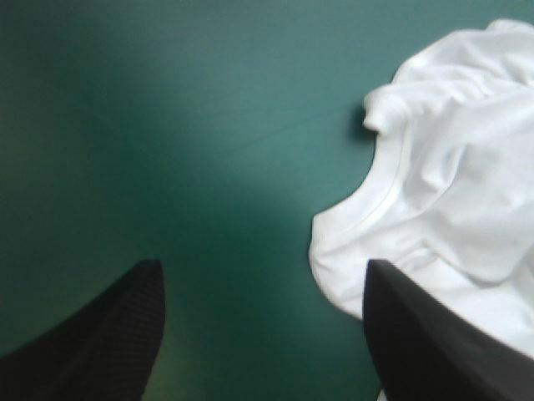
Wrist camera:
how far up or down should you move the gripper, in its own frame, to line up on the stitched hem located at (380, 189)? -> down 4.3 cm
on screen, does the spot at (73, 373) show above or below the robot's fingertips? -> below
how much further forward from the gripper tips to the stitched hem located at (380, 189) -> 18.2 cm
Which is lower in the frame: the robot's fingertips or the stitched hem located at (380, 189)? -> the robot's fingertips
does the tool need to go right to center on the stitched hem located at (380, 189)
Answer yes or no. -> yes
